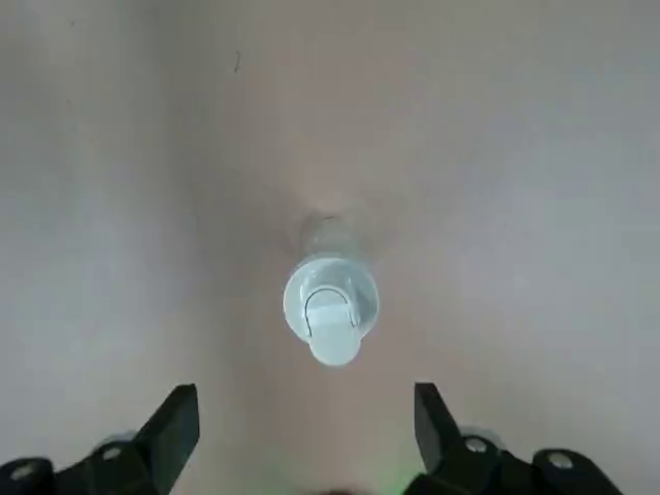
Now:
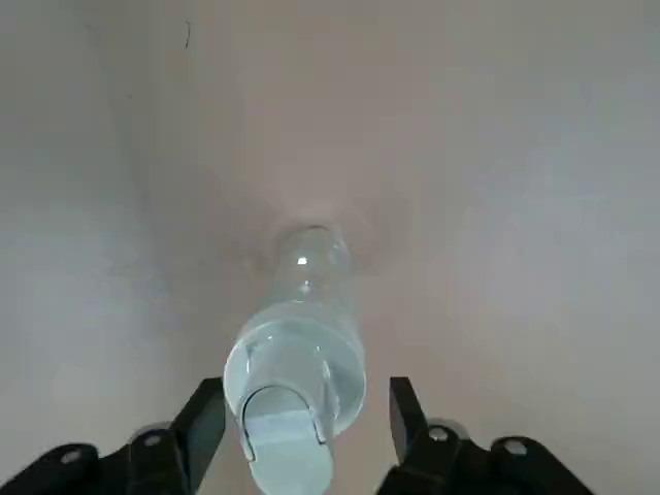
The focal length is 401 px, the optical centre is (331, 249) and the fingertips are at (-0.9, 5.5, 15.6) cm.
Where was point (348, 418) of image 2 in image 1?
[365, 326]
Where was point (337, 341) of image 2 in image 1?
[360, 273]
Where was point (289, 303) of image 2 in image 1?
[326, 251]
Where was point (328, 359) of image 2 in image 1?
[354, 284]
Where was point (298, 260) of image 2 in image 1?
[318, 239]
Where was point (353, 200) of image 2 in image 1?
[360, 195]
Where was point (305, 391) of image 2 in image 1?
[344, 292]
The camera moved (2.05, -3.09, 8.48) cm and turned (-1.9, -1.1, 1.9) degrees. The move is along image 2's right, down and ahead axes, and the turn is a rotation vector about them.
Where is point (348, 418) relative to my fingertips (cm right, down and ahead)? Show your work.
In image 1: (365, 326)
Lens distortion: small
Corrected for the turn = (365, 326) rotated by (1.9, 1.1, -1.9) degrees = (375, 311)
Disparity in y = 311 - 418 = -107 px
Pixels from centre = 311 - 249 = 62 px
Depth = (focal length * move down - pixels from centre * move ahead) / disparity = (401 * (-3.09) - 62 * 8.48) / (-107) = (-1239.09 - 525.76) / (-107) = -1764.85 / (-107) = 16.5 cm
Right of the camera = (x - centre x) * depth / focal length = (348 - 331) * 16.5 / 401 = 0.7 cm
Down from the camera = (y - centre y) * depth / focal length = (418 - 249) * 16.5 / 401 = 7.0 cm
From the fingertips = (right, down, depth) - fingertips = (0.7, 7.0, 16.5) - (-0.9, 5.5, 15.6) = (1.6, 1.5, 0.9) cm
Between the fingers? maybe
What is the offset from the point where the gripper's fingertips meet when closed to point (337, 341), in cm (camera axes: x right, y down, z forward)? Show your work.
In image 1: (360, 273)
Lens distortion: small
Corrected for the turn = (360, 273) rotated by (1.9, 1.1, -1.9) degrees = (368, 259)
Disparity in y = 259 - 341 = -82 px
Pixels from centre = 259 - 249 = 10 px
Depth = (focal length * move down - pixels from centre * move ahead) / disparity = (401 * (-3.09) - 10 * 8.48) / (-82) = (-1239.09 - 84.8) / (-82) = -1323.89 / (-82) = 16.1 cm
Right of the camera = (x - centre x) * depth / focal length = (337 - 331) * 16.1 / 401 = 0.2 cm
Down from the camera = (y - centre y) * depth / focal length = (341 - 249) * 16.1 / 401 = 3.7 cm
From the fingertips = (right, down, depth) - fingertips = (0.2, 3.7, 16.1) - (-0.9, 5.5, 15.6) = (1.1, -1.8, 0.5) cm
Between the fingers? maybe
